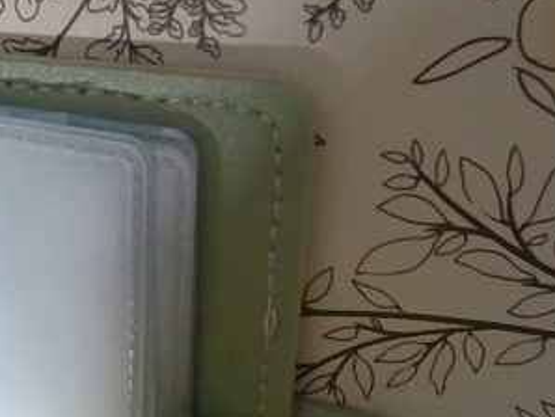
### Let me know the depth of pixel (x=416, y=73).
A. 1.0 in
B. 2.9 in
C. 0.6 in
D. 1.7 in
B

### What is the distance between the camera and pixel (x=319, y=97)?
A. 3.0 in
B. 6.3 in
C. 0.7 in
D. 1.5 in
A

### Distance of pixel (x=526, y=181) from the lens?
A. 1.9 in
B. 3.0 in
B

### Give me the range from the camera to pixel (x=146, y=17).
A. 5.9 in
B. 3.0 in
B

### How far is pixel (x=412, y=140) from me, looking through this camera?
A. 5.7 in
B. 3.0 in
B

